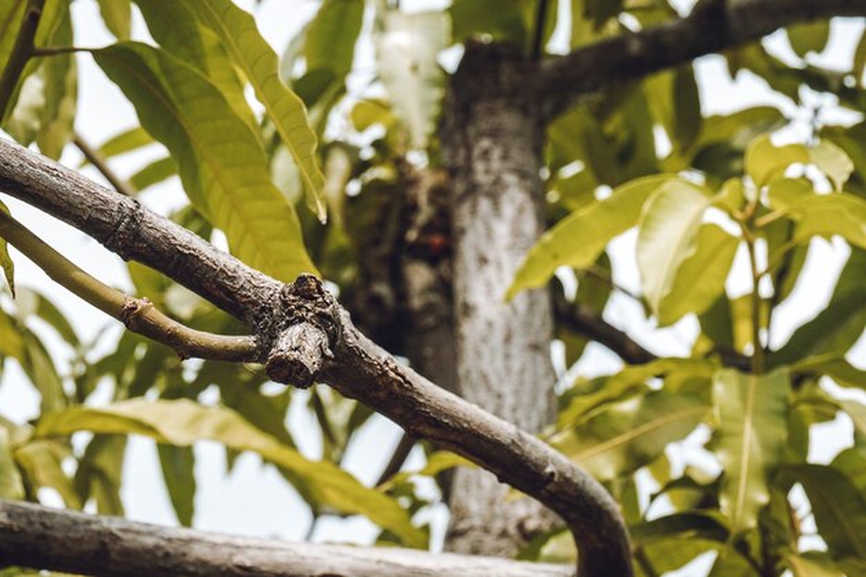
How long do you think the branch knot seen at (303, 332) is in millimeters? Leave out the unit.
Answer:
55
Guess how far the branch knot seen at (303, 332) is from the lens. (Unit: millimeters) Leave out the unit.
Answer:
837
Tell me how wide the branch knot seen at (303, 332) is. (Unit: millimeters) Leave out the unit.
Answer:
33
